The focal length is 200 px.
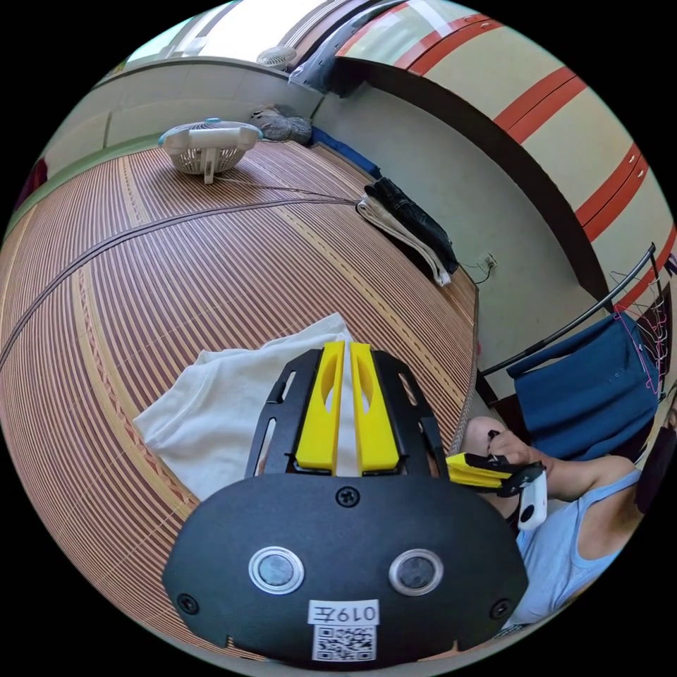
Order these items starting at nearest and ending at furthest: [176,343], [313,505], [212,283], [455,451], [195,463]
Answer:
[313,505], [195,463], [176,343], [212,283], [455,451]

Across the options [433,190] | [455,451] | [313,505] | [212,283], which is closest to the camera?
[313,505]

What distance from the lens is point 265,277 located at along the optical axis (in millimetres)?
344

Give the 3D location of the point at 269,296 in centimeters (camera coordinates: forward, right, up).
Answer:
(33.0, -13.0, 8.3)

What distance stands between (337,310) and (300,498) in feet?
1.215

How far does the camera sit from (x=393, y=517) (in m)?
0.040

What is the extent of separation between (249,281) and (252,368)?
16.4 cm

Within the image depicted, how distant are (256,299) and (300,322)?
3.44 inches

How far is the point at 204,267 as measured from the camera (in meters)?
0.286

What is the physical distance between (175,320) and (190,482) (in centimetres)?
21.8

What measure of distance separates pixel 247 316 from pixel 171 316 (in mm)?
121

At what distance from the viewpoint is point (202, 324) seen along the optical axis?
0.247 metres

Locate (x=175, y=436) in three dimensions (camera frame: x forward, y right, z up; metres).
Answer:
(0.168, -0.199, -0.110)

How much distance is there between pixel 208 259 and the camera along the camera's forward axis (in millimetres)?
296

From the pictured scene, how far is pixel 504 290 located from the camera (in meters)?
1.141

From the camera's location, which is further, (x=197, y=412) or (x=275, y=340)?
(x=275, y=340)

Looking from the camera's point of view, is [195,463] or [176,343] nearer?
[195,463]

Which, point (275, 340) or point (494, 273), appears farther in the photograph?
point (494, 273)

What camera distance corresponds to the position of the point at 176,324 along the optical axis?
8.86 inches

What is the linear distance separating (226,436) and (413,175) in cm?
167.7

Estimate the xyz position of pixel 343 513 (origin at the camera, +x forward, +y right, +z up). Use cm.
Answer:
(4.2, 0.0, -4.6)

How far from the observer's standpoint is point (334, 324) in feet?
1.236

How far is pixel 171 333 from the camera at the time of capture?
0.708 ft
